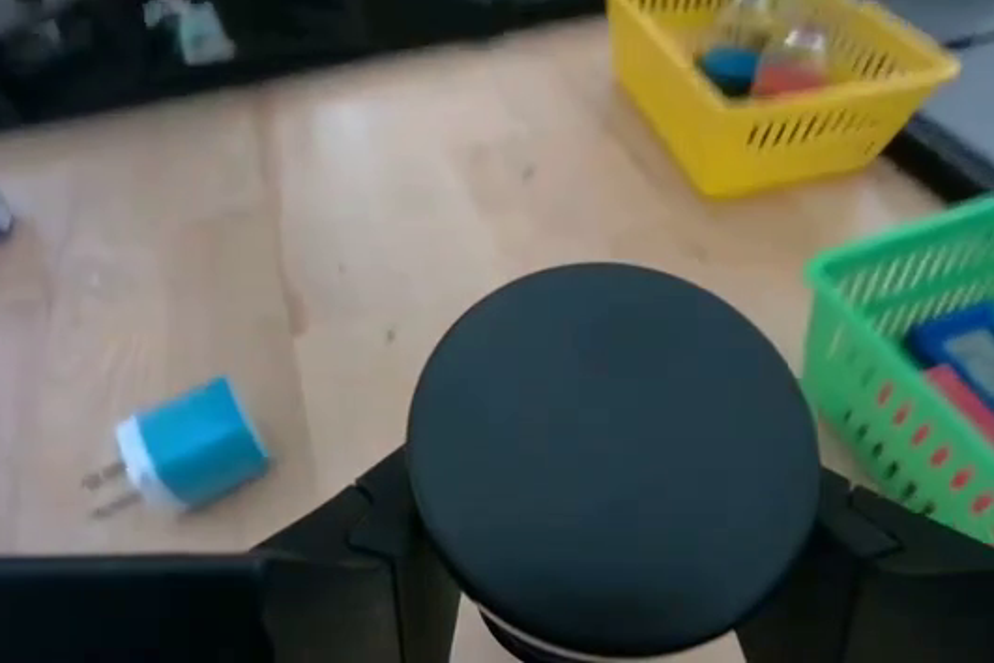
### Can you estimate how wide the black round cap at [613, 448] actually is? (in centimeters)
approximately 4.4 cm

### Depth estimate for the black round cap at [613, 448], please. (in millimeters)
approximately 66 mm

